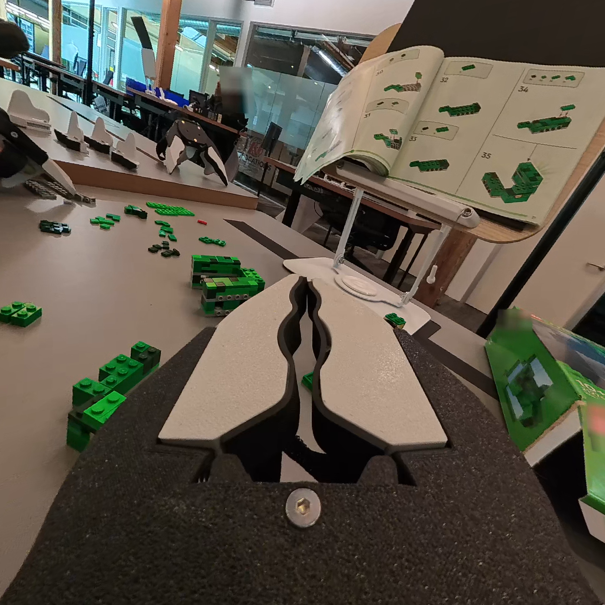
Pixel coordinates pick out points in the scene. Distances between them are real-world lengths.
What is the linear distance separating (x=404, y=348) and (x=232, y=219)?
574 mm

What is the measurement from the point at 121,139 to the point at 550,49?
3.154 feet

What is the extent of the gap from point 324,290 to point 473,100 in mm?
407

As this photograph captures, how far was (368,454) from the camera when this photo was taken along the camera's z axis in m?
0.066

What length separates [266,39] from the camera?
190.23 inches

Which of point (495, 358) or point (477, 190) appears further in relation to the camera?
point (495, 358)

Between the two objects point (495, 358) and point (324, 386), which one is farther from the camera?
point (495, 358)

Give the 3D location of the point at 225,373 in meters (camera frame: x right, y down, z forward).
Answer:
(-0.020, 0.019, 0.079)

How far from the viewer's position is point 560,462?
22.8 centimetres

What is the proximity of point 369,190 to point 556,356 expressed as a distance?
11.53 inches

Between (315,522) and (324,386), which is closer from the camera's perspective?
(315,522)

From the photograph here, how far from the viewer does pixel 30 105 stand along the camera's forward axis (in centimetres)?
55.2

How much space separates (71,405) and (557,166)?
1.558 feet

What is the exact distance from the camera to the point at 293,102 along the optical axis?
4.745 metres

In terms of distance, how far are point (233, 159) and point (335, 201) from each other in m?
1.822

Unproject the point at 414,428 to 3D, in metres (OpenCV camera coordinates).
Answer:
(0.025, 0.028, 0.066)

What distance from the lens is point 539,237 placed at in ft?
9.914

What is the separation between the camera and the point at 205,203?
0.646 m

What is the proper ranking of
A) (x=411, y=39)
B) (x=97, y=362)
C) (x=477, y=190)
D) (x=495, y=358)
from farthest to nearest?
(x=411, y=39), (x=495, y=358), (x=477, y=190), (x=97, y=362)

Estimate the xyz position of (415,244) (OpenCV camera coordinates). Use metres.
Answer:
(1.404, -0.714, 3.701)

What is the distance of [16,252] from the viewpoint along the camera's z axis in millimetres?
266

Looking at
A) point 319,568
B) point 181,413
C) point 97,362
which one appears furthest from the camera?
point 97,362

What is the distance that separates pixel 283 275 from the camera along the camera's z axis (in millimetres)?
435
